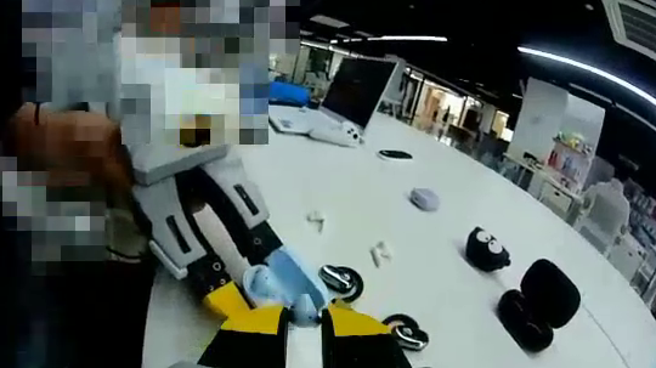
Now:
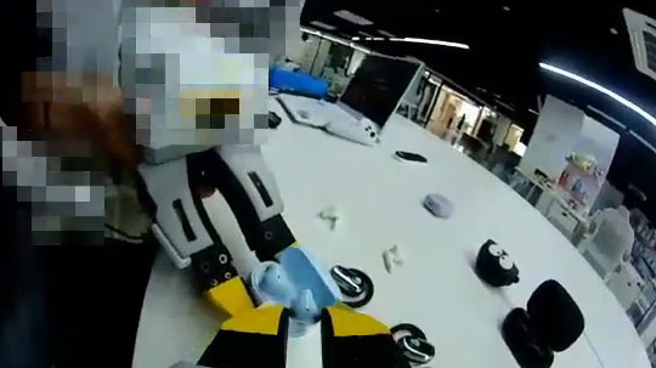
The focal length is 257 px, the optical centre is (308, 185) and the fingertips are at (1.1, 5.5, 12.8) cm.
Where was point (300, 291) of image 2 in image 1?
[298, 295]
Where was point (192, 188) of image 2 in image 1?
[183, 204]
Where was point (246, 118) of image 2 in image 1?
[231, 133]
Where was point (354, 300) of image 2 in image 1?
[344, 296]
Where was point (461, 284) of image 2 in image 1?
[451, 272]
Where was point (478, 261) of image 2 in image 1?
[467, 249]
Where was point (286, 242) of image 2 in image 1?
[273, 246]
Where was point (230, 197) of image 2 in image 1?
[219, 209]
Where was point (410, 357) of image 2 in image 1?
[403, 345]
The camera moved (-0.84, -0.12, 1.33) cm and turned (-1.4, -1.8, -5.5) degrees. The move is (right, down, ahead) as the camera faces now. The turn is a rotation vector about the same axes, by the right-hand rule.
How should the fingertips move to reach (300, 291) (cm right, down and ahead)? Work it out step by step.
Match in image 1: (298, 295)
Lens distortion: too large to triangulate
Depth ~ 13.9 cm
Right of the camera ~ -0.5 cm
Down from the camera ~ 6.1 cm
From the fingertips = (right, down, depth) - fingertips = (-0.5, 6.1, 13.9) - (1.1, 5.5, 12.8) = (-1.6, 0.6, 1.1) cm
Would closing now pinch that exact spot? maybe
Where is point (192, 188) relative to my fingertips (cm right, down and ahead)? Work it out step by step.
Match in image 1: (183, 204)
Lens distortion: small
With the camera's turn undone = (183, 204) rotated by (1.4, 1.8, 5.5) degrees = (192, 186)
Disparity in y = 186 - 188 = -2 px, too small to triangulate
Depth ~ 14.8 cm
Right of the camera ~ -7.2 cm
Down from the camera ~ 0.2 cm
From the fingertips = (right, down, depth) - fingertips = (-7.2, 0.2, 14.8) - (1.1, 5.5, 12.8) = (-8.3, -5.3, 2.0) cm
Would closing now pinch that exact spot? no
